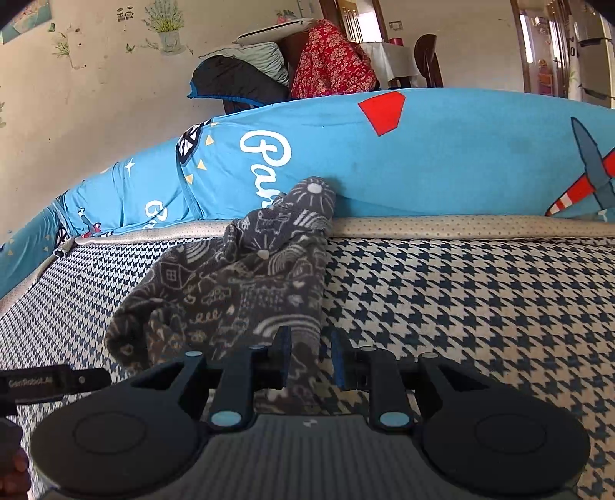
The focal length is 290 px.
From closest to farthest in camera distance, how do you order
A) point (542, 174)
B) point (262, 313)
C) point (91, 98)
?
1. point (262, 313)
2. point (542, 174)
3. point (91, 98)

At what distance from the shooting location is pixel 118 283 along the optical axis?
425mm

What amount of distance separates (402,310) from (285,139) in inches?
10.82

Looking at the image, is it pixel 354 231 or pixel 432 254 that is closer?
pixel 432 254

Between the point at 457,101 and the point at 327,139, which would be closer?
the point at 457,101

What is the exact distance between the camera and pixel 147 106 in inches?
48.05

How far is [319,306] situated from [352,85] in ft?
3.650

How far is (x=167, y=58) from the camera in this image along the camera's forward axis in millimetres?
1209

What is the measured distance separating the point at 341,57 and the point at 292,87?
334mm

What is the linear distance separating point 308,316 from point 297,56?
1355mm

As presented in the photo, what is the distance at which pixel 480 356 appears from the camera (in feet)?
0.616

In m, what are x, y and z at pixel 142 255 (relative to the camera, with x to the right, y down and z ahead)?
(-0.315, -0.021, 0.475)

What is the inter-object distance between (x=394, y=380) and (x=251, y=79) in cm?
152.8

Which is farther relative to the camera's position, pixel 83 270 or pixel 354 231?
pixel 83 270

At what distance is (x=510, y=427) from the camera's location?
0.146ft

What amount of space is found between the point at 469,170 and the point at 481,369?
235 millimetres

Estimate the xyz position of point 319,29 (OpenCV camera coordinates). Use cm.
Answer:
(4.6, -103.9, 93.1)

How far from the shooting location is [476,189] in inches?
11.80

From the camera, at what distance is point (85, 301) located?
16.44 inches

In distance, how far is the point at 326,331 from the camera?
0.250 meters

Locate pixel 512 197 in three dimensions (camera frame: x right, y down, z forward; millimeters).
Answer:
(251, -86, 282)

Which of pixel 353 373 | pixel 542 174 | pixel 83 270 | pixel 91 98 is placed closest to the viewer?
pixel 353 373

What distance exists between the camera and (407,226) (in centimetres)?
33.0
